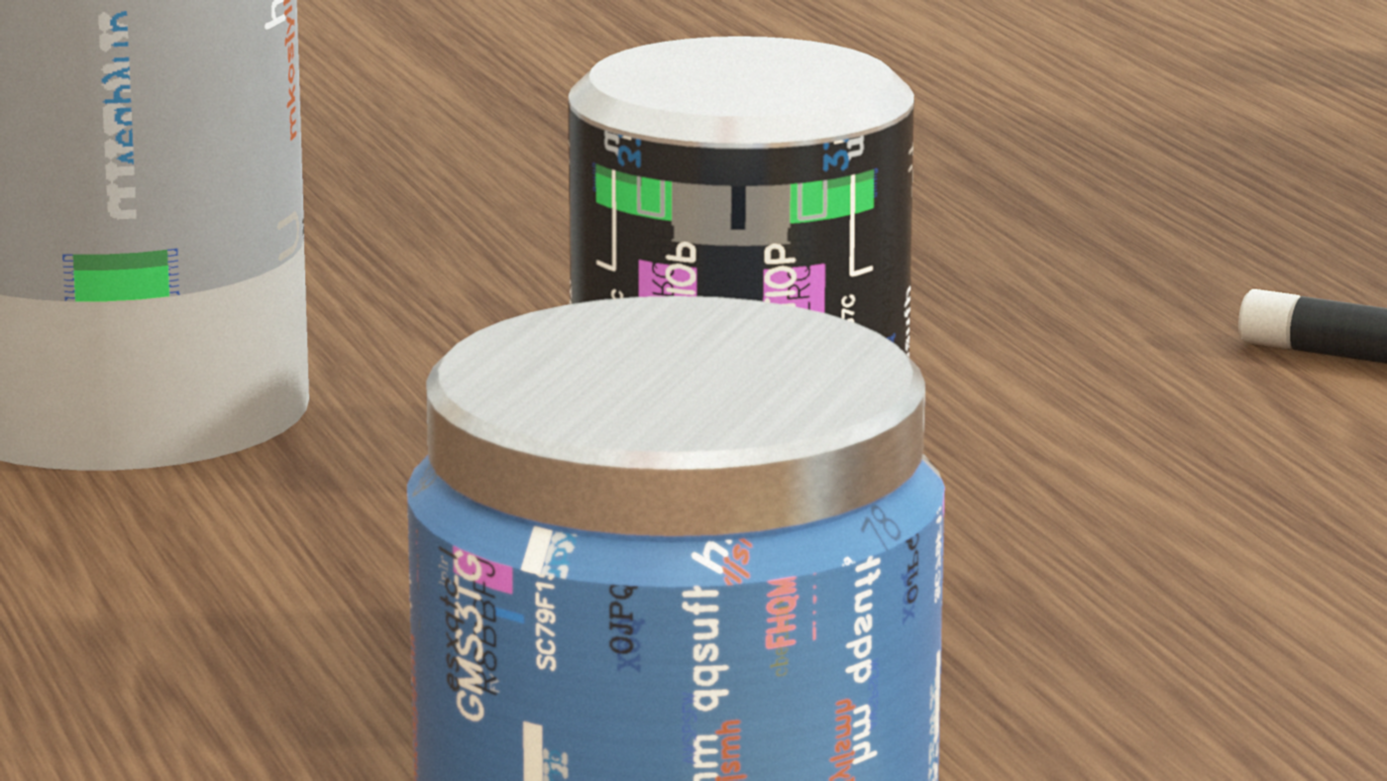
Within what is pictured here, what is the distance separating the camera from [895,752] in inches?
26.43

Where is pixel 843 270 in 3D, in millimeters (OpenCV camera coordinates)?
(28, -23, 783)

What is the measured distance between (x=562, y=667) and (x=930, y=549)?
6.4cm

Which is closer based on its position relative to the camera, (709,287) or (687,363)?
(687,363)

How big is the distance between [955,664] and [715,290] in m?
0.11

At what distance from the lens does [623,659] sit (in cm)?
64.7

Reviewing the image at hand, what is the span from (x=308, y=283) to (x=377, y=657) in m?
0.25

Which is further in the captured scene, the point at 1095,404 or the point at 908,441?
the point at 1095,404

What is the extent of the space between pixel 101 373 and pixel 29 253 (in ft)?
0.10

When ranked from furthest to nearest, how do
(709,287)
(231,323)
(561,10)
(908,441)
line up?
1. (561,10)
2. (231,323)
3. (709,287)
4. (908,441)

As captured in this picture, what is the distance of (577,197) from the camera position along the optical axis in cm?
79.5

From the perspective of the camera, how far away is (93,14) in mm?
908

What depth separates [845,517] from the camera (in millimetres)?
656

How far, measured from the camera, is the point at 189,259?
933mm

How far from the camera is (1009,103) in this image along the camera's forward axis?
123.5 centimetres

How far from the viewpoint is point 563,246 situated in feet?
3.62

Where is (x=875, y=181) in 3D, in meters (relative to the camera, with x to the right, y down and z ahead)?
(0.034, -0.039, 0.783)
